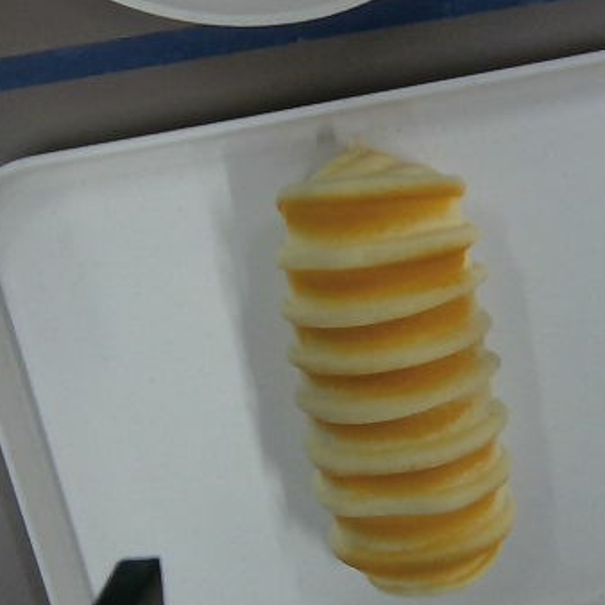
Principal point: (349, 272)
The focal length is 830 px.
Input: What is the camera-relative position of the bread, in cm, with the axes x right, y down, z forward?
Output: (1.3, 3.8, 25.4)
